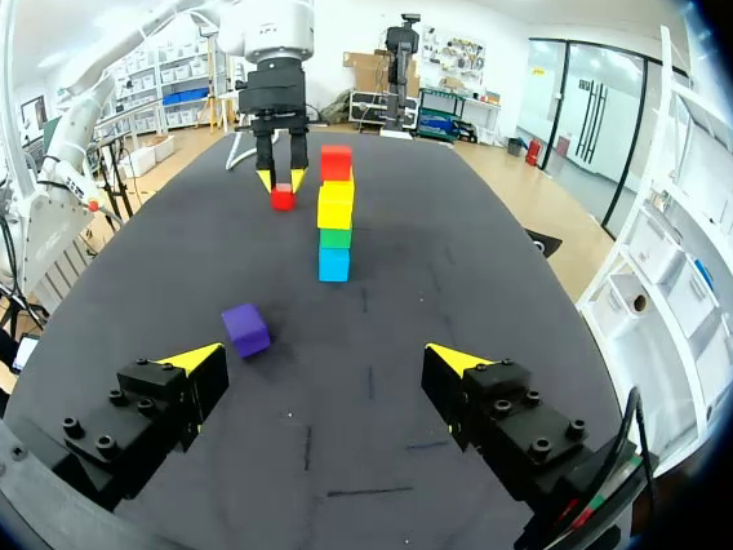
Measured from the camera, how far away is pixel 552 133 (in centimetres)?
294.6

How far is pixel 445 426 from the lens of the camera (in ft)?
0.592

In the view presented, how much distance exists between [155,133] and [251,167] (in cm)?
461.1

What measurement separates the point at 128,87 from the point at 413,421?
4691 mm

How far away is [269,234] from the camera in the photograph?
32.6 centimetres

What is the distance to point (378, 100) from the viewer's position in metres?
2.942

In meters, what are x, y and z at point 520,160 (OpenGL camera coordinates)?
(2.374, 1.633, -3.369)

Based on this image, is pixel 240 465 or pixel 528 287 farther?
pixel 528 287

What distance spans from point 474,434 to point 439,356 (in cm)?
3.6

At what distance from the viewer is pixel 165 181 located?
193.7cm

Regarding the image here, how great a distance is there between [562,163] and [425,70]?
8.047 feet

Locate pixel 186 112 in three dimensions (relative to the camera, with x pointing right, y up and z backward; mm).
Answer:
(-2843, 2590, -3097)

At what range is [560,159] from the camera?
3016mm

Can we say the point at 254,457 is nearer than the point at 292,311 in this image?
Yes

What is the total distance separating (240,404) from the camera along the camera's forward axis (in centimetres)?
17.2

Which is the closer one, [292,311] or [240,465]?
[240,465]

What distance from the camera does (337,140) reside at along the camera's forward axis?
640 mm

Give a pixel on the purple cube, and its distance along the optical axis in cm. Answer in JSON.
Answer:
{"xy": [245, 331], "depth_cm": 18.9}
